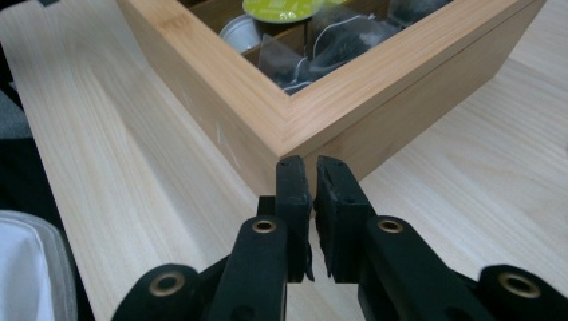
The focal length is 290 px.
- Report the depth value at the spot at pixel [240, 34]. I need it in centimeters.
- 21.4 cm
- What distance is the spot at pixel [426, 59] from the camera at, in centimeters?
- 14.0 cm
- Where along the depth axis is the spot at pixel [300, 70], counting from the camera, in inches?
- 6.6 in
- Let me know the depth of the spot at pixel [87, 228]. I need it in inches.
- 7.7 in
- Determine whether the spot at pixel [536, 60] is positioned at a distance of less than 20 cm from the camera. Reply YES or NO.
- NO
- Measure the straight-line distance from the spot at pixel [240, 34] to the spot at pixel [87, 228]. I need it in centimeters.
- 17.2 cm
